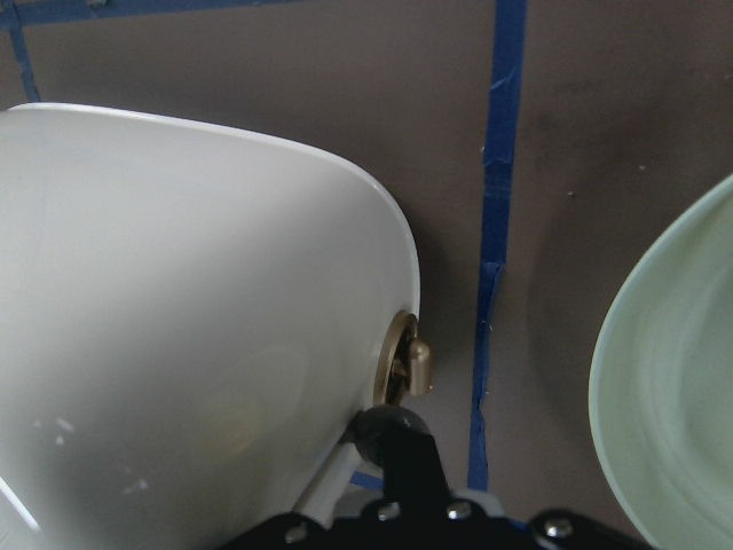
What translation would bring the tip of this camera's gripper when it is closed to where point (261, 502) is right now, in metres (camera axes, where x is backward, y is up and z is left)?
(0.034, 0.005, 0.037)

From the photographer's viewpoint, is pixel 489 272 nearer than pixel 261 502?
No

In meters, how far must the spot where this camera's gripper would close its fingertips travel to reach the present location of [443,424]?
0.095

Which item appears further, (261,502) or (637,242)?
(637,242)

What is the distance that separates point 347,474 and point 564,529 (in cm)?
7.8

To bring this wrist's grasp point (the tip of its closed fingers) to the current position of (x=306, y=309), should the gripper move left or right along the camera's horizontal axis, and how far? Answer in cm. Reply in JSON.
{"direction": "left", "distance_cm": 2.9}

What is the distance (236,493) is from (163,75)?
0.194 meters

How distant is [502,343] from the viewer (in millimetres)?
221

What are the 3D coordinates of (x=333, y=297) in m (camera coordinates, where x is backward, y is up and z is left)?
(-0.154, -0.007, 0.011)

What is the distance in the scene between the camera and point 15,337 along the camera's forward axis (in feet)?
0.334

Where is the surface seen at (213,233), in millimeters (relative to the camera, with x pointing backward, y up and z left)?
(-137, 10, 41)

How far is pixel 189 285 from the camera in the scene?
0.123 metres

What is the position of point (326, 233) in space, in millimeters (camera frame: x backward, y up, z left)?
(-160, 12, 14)

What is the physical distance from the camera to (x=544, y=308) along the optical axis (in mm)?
207

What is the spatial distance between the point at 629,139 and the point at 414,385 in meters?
0.111

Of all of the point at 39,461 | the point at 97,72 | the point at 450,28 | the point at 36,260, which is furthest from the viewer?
the point at 97,72

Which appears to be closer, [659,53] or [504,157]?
[659,53]

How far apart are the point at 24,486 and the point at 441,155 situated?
16.0 cm

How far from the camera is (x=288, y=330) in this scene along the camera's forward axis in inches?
5.38

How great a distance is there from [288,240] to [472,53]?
9.3cm

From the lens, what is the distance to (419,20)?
184mm

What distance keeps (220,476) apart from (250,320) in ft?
0.117

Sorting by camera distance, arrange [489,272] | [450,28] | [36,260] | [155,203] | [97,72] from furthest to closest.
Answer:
[97,72]
[489,272]
[450,28]
[155,203]
[36,260]

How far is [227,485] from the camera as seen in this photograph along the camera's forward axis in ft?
0.382

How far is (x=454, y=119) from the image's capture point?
192 millimetres

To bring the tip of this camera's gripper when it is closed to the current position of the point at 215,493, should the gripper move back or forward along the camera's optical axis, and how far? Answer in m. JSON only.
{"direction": "back", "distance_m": 0.045}

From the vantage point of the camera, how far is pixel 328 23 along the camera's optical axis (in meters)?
0.197
